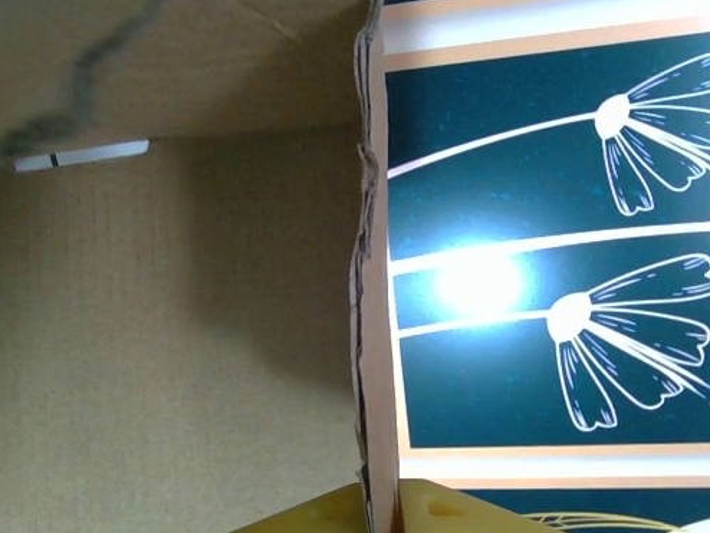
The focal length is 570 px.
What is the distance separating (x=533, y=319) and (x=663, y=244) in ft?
0.353

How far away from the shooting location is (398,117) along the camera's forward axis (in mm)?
416

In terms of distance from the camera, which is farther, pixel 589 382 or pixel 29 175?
pixel 589 382

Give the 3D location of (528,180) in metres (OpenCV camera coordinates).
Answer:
(0.126, -0.062, 0.412)

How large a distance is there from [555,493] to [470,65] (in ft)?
1.172

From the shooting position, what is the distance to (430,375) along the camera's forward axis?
0.466 m

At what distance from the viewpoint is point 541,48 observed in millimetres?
388

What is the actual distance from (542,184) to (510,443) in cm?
21.8

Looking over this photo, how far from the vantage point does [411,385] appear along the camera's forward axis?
1.539ft

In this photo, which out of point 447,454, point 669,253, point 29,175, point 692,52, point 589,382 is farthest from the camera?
point 447,454

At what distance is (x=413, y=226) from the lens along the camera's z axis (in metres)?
0.435

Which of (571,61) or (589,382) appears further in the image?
(589,382)

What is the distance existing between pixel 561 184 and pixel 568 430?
0.666 ft

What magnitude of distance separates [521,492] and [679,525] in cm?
13.7

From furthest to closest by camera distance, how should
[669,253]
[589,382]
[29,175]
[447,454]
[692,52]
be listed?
[447,454], [589,382], [669,253], [692,52], [29,175]

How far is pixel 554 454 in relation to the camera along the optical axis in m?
0.465

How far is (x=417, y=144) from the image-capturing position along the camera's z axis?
1.376 feet

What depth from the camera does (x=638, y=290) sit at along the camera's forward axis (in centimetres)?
41.8

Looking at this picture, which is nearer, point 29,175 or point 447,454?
point 29,175

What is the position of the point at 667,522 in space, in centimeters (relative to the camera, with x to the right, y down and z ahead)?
(26.9, 22.0, 46.3)

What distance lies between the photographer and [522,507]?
19.05 inches

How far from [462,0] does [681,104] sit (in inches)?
6.48

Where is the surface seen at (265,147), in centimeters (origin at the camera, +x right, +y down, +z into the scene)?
(-2.1, -2.8, 13.6)
